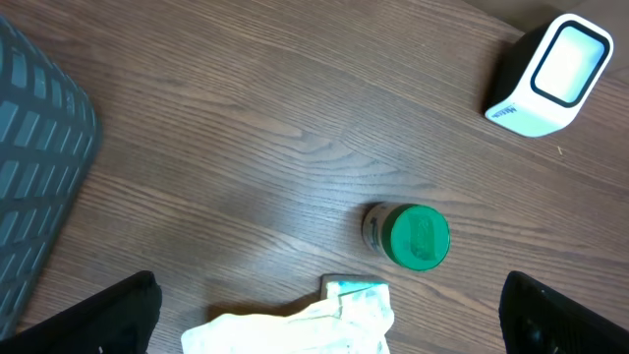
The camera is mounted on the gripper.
Operator: Compute the depth of the spot at pixel (414,49) in camera coordinates.
Robot: 41.5 centimeters
Operator: The spot at pixel (613,317) and the spot at pixel (278,85): distance?
Robot: 56.9 centimeters
Operator: Looking at this photo, what's the depth of the spot at pixel (278,85)?
Robot: 38.0 centimeters
Operator: What's the camera depth reading for the spot at pixel (505,176)?
Robot: 43.2 centimeters
Operator: Work out how far the spot at pixel (346,244) is from the camera's viewpoint.
Robot: 38.6 centimeters
Operator: For this image, determine the depth of the spot at pixel (496,222).
Robot: 42.6 centimeters
Operator: camera to the spot at pixel (613,317) distance pls
Robot: 45.4 centimeters
Operator: how far is the spot at pixel (606,69) from the spot at pixel (414,49) in real life
Robot: 30.0 centimeters
